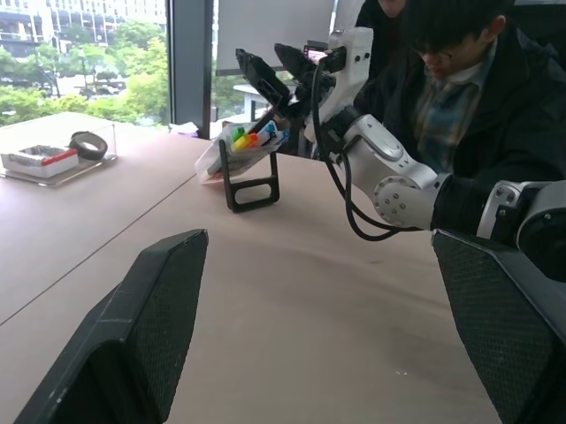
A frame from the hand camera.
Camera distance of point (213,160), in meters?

0.456 meters.

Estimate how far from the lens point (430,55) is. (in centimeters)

71.8 centimeters.

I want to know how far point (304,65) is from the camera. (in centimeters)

32.9 centimeters.

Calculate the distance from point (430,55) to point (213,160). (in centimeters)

53.9 centimeters.

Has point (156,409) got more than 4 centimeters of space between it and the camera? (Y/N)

Y.

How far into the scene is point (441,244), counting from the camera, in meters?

0.102 meters.

